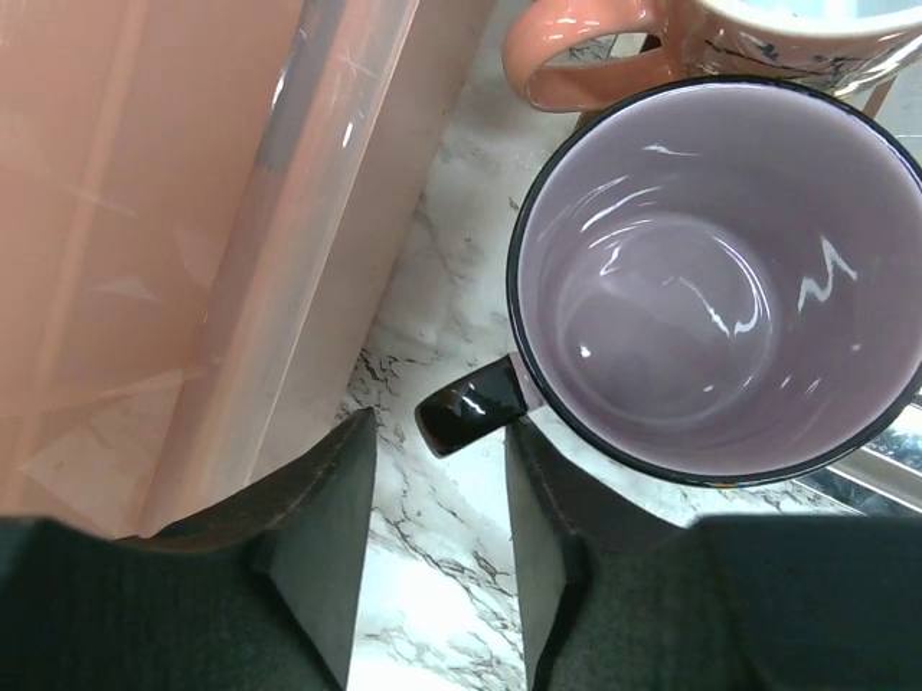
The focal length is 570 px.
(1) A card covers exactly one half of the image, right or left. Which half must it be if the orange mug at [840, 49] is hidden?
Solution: right
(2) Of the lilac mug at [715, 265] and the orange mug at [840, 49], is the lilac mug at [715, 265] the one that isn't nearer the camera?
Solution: yes
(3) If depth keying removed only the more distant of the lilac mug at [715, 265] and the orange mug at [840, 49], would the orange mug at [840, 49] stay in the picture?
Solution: yes
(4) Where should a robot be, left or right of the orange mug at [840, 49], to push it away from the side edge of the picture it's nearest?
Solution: right
